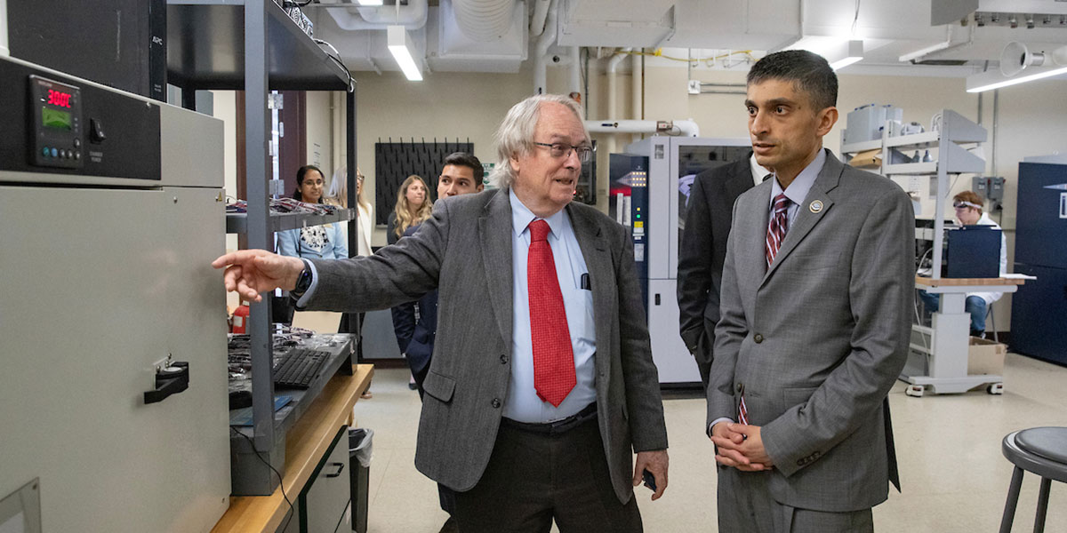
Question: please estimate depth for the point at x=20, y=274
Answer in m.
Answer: 1.20 m.

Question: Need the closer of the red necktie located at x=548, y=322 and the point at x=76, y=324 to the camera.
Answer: The point at x=76, y=324.

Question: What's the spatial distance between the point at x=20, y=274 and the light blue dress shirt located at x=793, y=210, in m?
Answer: 1.59 m.

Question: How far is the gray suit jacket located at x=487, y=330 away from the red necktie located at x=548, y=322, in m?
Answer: 0.14 m.

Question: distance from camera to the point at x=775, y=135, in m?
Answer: 2.10 m.

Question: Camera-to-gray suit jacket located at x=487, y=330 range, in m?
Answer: 2.11 m.

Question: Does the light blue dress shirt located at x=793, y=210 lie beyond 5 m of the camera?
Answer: No.

